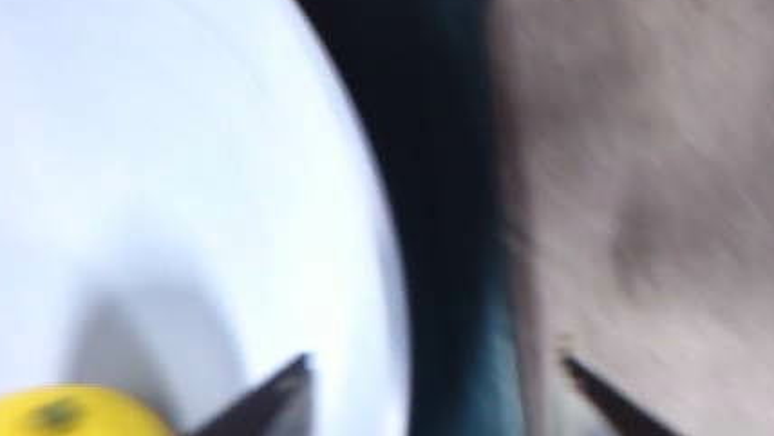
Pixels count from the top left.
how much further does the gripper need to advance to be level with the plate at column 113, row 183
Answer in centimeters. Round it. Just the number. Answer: 8
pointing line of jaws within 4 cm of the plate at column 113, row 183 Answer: no
